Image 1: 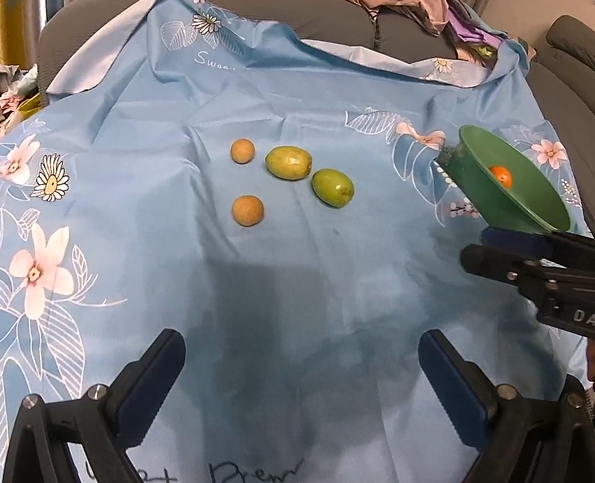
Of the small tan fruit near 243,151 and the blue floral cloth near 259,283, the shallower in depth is the blue floral cloth.
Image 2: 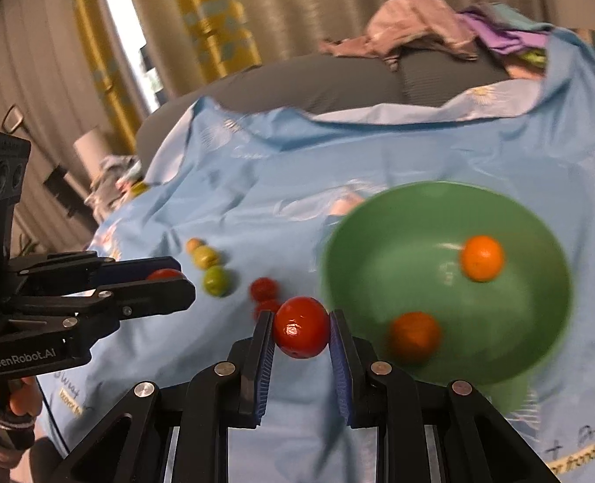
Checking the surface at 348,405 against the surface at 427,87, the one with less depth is the surface at 348,405.
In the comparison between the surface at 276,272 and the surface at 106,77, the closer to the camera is the surface at 276,272.
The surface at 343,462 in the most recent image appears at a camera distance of 13.9 cm.
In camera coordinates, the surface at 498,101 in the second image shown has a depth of 36.9 cm.
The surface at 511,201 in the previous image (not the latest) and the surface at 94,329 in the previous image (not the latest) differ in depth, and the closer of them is the surface at 94,329 in the previous image (not the latest).
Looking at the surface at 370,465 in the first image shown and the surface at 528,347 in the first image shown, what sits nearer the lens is the surface at 370,465 in the first image shown.
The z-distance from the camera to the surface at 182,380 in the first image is 14.8 cm.
